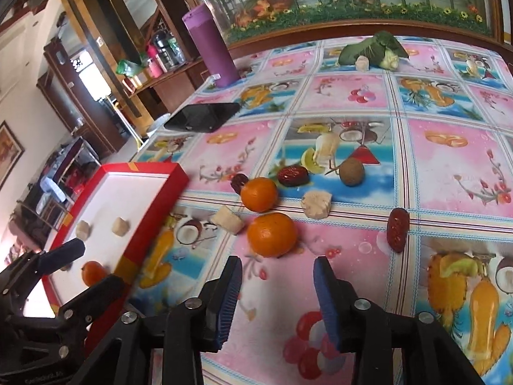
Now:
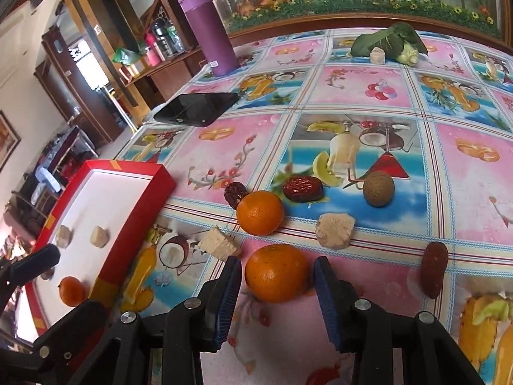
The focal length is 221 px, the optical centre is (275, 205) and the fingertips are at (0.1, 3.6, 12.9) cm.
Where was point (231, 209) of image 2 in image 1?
[237, 195]
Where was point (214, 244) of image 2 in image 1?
[224, 217]
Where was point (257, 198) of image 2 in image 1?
[257, 182]
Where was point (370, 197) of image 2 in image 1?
[345, 179]
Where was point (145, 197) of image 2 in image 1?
[163, 191]
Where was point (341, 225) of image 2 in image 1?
[320, 199]
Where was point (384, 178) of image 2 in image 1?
[356, 164]
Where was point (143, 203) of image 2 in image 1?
[162, 196]
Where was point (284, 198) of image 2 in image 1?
[278, 183]
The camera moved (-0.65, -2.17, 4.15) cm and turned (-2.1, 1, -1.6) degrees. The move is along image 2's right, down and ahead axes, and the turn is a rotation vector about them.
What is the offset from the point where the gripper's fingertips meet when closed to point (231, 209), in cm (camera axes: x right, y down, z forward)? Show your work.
Match in image 1: (237, 195)
Lens distortion: small
Corrected for the turn = (237, 195) rotated by (2.1, -1, 1.6) degrees = (233, 186)
Parallax in y = 186 - 209 = -23 px
Pixels from centre = 186 - 205 = -19 px
Depth = (focal length * move down - pixels from centre * move ahead) / parallax = (221 * (-2.17) - (-19) * 4.15) / (-23) = (-479.57 - (-78.85)) / (-23) = -400.72 / (-23) = 17.4 cm
Right of the camera = (x - centre x) * depth / focal length = (231 - 275) * 17.4 / 221 = -3.5 cm
Down from the camera = (y - centre y) * depth / focal length = (209 - 205) * 17.4 / 221 = 0.3 cm
Offset = (right, down, depth) - fingertips = (-3.5, 0.3, 17.4) - (0.1, 3.6, 12.9) = (-3.6, -3.3, 4.5) cm
Would the fingertips close on that exact spot? no
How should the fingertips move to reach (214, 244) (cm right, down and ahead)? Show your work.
Match in image 1: (224, 217)
Lens distortion: small
Corrected for the turn = (224, 217) rotated by (2.1, -1, 1.6) degrees = (220, 207)
Parallax in y = 207 - 244 = -37 px
Pixels from centre = 207 - 205 = 2 px
Depth = (focal length * move down - pixels from centre * move ahead) / parallax = (221 * (-2.17) - 2 * 4.15) / (-37) = (-479.57 - 8.3) / (-37) = -487.87 / (-37) = 13.2 cm
Right of the camera ~ -3.8 cm
Down from the camera ~ 2.4 cm
Offset = (right, down, depth) - fingertips = (-3.8, 2.4, 13.2) - (0.1, 3.6, 12.9) = (-3.9, -1.2, 0.3) cm
Would the fingertips close on that exact spot? maybe
